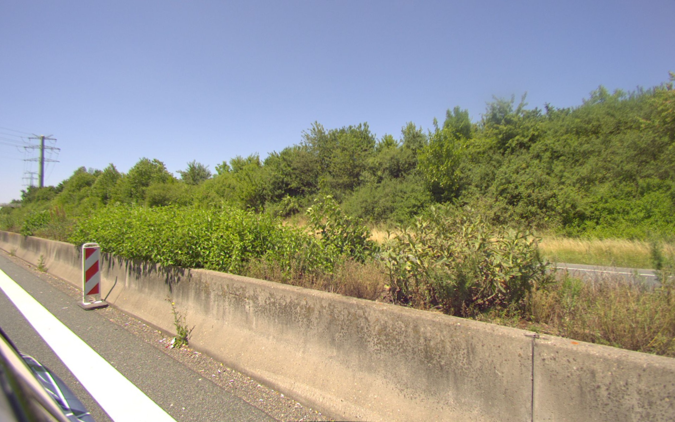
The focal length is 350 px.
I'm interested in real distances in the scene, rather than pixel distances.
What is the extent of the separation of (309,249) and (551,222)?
21445mm

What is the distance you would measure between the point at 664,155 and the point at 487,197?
949 centimetres

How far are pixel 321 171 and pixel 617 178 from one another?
26704mm

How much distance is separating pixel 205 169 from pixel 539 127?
6046 cm

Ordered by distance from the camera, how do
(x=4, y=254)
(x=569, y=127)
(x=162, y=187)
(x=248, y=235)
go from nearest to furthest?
(x=248, y=235)
(x=4, y=254)
(x=569, y=127)
(x=162, y=187)

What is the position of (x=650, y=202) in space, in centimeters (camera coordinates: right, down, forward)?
(1640, -40, 1806)

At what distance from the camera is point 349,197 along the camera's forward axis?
111 feet

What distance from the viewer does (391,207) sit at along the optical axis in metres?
28.4

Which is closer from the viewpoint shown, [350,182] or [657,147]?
[657,147]

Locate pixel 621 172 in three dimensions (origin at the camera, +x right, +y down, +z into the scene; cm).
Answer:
(1669, -209, 2024)

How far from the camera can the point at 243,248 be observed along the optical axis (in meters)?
4.47

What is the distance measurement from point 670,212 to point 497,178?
9.78m

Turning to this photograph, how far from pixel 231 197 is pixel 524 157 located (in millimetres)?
34954

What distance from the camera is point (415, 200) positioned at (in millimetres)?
27519

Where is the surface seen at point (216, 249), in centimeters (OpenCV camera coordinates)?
(-147, 48, 444)

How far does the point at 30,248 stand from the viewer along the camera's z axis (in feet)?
38.7

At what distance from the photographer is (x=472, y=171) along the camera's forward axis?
2750 cm

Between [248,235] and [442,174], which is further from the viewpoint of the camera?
[442,174]

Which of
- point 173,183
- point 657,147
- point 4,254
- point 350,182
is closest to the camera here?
point 4,254

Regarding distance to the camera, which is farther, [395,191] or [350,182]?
[350,182]

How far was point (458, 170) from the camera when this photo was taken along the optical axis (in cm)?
2830

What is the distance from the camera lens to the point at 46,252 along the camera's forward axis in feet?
32.8

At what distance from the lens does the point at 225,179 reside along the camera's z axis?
52114mm
